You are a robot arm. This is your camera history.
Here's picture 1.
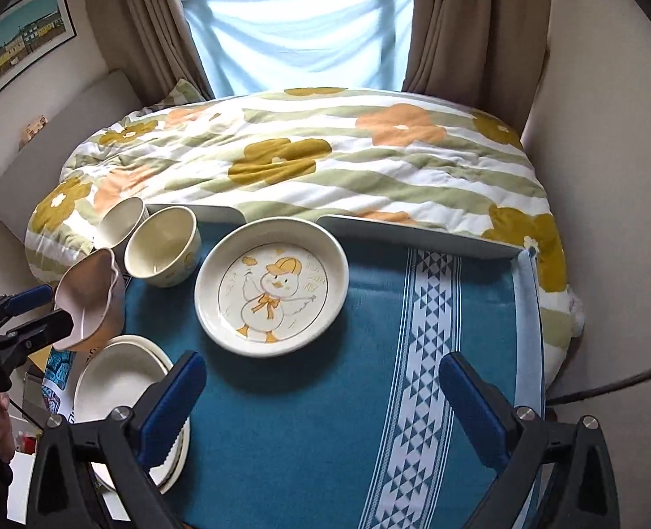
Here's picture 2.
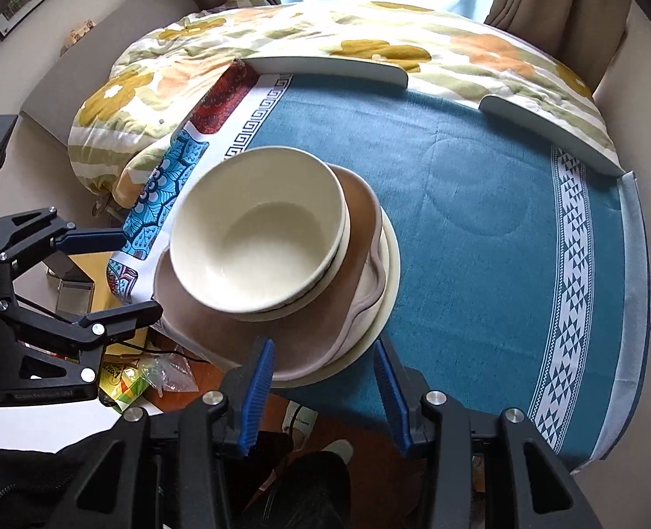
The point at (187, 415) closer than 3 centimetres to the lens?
Nope.
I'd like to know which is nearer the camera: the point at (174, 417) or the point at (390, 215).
point at (174, 417)
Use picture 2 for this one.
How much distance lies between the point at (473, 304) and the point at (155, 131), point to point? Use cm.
74.3
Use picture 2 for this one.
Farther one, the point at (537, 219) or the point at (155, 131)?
point at (155, 131)
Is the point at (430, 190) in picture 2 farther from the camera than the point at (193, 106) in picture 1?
Nope.
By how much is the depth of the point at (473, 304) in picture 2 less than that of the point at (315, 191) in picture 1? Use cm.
37.6
